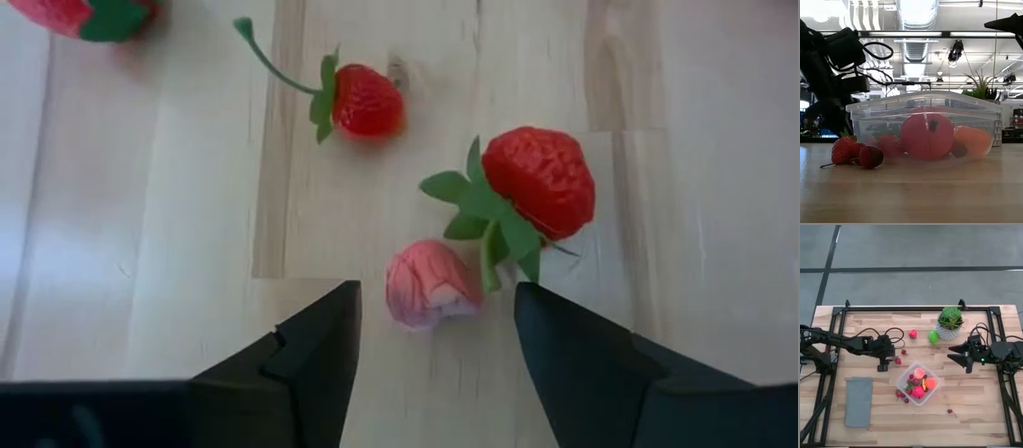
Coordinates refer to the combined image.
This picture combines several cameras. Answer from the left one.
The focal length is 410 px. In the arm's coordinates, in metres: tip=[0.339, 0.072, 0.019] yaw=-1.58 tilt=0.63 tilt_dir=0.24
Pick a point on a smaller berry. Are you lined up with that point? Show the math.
Smaller berry: pixel (364, 103)
Spot straight below the gripper: (438, 297)
Error right in the image ≈ -0.022 m
Error up in the image ≈ 0.059 m
Image right, in the arm's axes = (cos(yaw), sin(yaw)) = (cos(-1.58), sin(-1.58)) = (-0.009, -1.000)
Image up, in the arm's axes = (-sin(yaw), cos(yaw)) = (1.000, -0.009)
Move = error right × image right + error up × image up = -0.022 × (-0.009, -1.000) + 0.059 × (1.000, -0.009) = (0.059, 0.021) m
Target = tip + move = (0.339, 0.072) + (0.059, 0.021) = (0.398, 0.093) m
Length of the move = √(0.059² + 0.021²) = 0.063 m
Lined up (within 0.02 m)? 0.063 ≥ 0.02, so no
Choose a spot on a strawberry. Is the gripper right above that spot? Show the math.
Strawberry: pixel (531, 184)
Spot straight below the gripper: (438, 297)
Error right in the image ≈ 0.024 m
Error up in the image ≈ 0.026 m
Image right, in the arm's axes = (cos(yaw), sin(yaw)) = (cos(-1.58), sin(-1.58)) = (-0.009, -1.000)
Image up, in the arm's axes = (-sin(yaw), cos(yaw)) = (1.000, -0.009)
Move = error right × image right + error up × image up = 0.024 × (-0.009, -1.000) + 0.026 × (1.000, -0.009) = (0.026, -0.024) m
Target = tip + move = (0.339, 0.072) + (0.026, -0.024) = (0.365, 0.048) m
Length of the move = √(0.026² + (-0.024)²) = 0.035 m
Lined up (within 0.02 m)? 0.035 ≥ 0.02, so no
